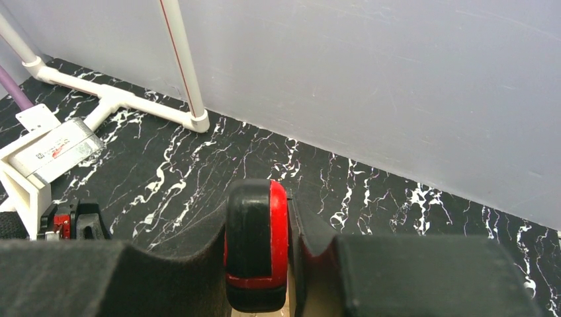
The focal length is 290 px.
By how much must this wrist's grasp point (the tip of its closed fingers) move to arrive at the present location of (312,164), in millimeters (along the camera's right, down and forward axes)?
(69, -12, 406)

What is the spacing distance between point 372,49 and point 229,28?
0.218 meters

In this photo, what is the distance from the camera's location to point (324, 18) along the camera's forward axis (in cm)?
37.8

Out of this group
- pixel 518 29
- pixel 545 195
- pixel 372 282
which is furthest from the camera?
pixel 545 195

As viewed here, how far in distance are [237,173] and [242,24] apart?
0.251 m

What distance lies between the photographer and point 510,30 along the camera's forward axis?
313 mm

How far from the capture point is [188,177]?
1.706 feet

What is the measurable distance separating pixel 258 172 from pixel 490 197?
426 millimetres

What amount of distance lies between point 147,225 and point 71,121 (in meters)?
0.335

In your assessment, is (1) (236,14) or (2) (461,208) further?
(2) (461,208)

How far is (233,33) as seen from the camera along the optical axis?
0.445m

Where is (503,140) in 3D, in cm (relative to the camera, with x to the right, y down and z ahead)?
(33.2, -3.1, 42.2)

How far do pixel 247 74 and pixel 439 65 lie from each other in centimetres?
29.7

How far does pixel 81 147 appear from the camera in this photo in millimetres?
171

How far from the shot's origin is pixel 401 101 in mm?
435

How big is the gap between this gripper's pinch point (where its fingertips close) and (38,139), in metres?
0.138

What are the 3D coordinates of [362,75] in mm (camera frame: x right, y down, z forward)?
(121, -127, 423)

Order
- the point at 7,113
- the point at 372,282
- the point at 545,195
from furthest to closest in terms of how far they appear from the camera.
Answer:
the point at 7,113 > the point at 545,195 > the point at 372,282

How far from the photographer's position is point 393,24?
353 millimetres

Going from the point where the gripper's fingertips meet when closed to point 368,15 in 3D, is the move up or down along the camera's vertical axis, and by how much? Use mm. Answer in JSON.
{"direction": "up", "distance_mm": 200}

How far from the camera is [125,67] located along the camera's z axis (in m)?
0.604

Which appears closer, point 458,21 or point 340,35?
point 458,21

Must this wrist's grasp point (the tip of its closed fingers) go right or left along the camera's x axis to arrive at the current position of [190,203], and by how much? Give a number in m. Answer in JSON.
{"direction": "left", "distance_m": 0.147}

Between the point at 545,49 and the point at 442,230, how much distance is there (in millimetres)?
307

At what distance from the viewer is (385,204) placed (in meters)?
0.520

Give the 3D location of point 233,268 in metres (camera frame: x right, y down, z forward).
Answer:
(-0.015, 0.034, 0.090)
